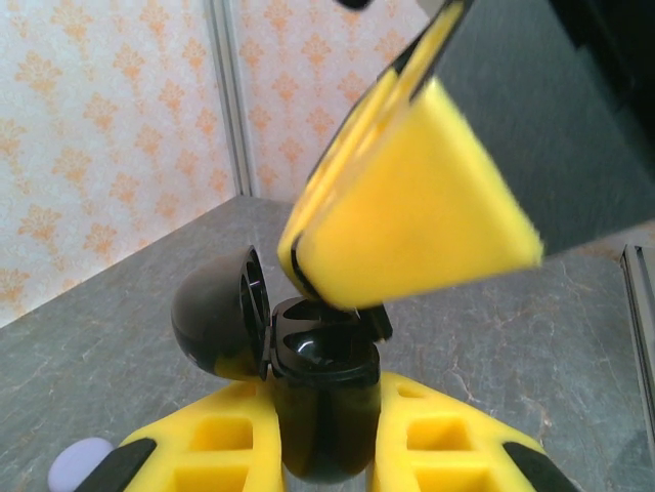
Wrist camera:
- Compute the depth of the spot at pixel [30, 48] in camera coordinates. Report lengths in mm. Digits only.
= 520
- I want to know how far the spot at pixel [333, 268] is from the camera. Report lengths in mm. Digits only.
= 73
- What distance separates the spot at pixel [333, 268] from the spot at pixel [30, 48], in mm? Digits only.
= 644
- how far away is the spot at pixel [52, 301] from the camera in this shot
Report lengths in mm. Digits only.
= 564
- which is nearer, the spot at pixel [25, 69] or the spot at pixel [620, 443]
= spot at pixel [620, 443]
